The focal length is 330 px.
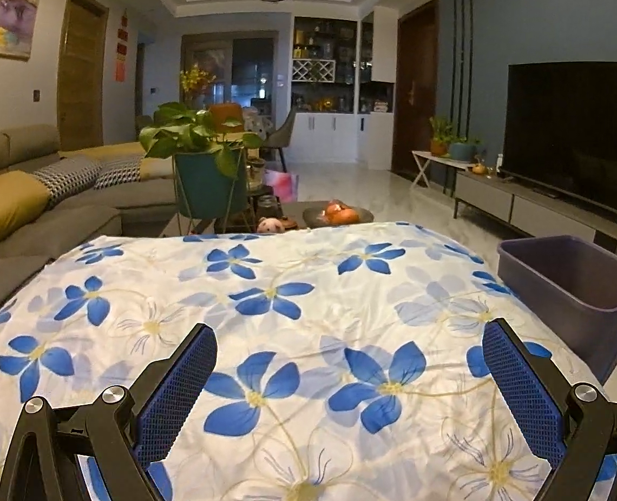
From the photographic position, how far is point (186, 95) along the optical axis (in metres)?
3.449

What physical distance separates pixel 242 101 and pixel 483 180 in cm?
394.1

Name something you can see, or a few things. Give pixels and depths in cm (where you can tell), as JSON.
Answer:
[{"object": "sofa", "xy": [56, 231]}, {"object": "potted plant", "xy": [202, 161], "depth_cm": 66.3}, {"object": "cloth", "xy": [268, 355], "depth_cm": 30.8}]

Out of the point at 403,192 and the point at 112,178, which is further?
the point at 403,192

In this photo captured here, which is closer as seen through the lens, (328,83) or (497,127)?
(497,127)

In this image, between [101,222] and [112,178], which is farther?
[112,178]

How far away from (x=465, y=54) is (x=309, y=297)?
3221 mm

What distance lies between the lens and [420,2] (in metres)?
3.134

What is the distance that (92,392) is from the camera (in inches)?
9.30

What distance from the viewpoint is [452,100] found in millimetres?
2861

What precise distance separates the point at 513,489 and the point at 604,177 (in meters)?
1.873

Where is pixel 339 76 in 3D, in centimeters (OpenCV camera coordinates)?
(42.4, -270.6, 462.9)

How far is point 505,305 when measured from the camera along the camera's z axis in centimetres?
33.1

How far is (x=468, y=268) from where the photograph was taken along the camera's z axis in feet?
1.371

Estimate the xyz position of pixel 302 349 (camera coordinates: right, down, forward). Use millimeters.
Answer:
(-7, 97, 315)

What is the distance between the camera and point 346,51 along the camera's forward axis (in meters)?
4.472

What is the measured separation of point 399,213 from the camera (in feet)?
8.485

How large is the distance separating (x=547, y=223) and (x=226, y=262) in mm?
1735
